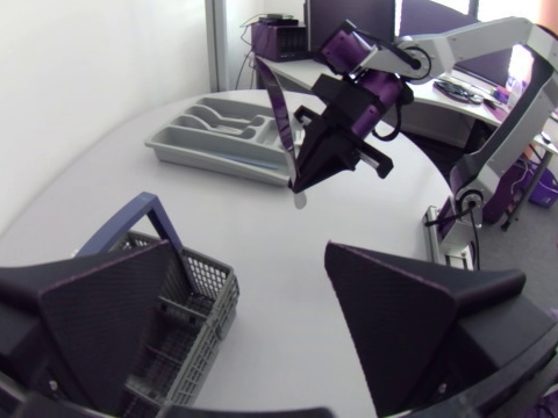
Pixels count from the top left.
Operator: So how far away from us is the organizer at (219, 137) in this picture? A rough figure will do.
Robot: The organizer at (219, 137) sits about 0.58 m away.
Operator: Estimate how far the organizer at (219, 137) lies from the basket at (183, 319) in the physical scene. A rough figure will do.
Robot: About 0.43 m apart.
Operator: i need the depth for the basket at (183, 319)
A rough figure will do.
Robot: Maybe 0.25 m.
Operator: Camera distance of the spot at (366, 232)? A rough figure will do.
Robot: I'd estimate 0.46 m.
